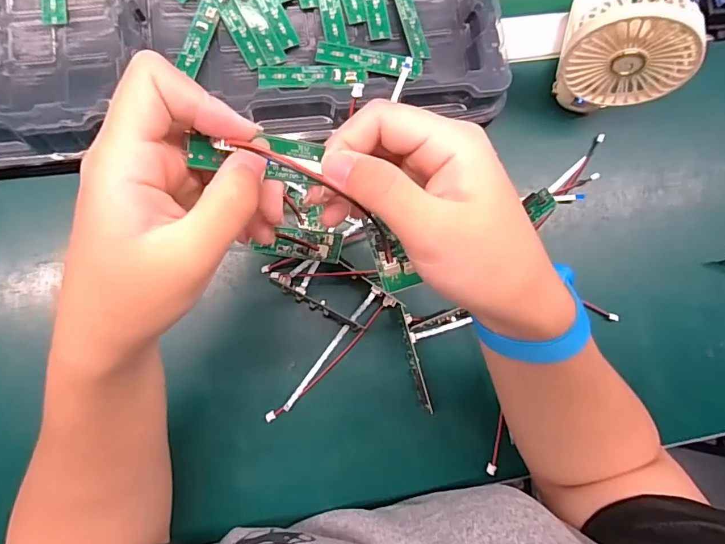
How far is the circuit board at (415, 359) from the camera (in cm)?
35.1
